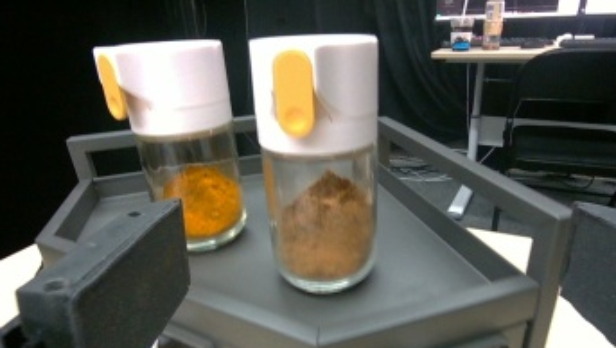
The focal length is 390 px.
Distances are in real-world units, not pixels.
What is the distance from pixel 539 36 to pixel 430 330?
6.526 ft

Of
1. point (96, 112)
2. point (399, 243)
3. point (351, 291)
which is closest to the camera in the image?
point (351, 291)

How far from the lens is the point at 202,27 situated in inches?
66.79

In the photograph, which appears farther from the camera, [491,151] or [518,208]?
[491,151]

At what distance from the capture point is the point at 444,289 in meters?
0.212

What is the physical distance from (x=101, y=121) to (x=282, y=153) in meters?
1.371

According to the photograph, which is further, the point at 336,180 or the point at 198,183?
the point at 198,183

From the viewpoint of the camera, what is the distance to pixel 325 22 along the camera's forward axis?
1.932 m

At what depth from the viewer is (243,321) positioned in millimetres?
169

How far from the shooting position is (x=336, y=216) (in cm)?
19.4

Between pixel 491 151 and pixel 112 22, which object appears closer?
pixel 112 22

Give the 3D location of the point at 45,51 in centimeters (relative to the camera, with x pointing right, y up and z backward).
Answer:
(-75.1, 35.3, -119.0)

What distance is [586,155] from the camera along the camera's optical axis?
131.4cm

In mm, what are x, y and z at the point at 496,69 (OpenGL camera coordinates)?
(921, 513, -1856)

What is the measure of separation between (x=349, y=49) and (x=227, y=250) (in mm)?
162

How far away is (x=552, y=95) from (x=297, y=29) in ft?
3.683

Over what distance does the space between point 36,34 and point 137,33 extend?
0.355 meters

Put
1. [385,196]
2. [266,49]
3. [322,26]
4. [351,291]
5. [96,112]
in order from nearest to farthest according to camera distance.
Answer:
[266,49] < [351,291] < [385,196] < [96,112] < [322,26]

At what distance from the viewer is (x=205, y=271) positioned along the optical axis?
246 mm

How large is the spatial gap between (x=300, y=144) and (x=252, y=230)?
0.429 ft

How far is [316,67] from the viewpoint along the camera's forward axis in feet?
0.528

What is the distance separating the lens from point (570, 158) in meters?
1.295

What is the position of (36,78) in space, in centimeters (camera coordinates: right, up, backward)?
(-76.5, 27.1, -117.2)
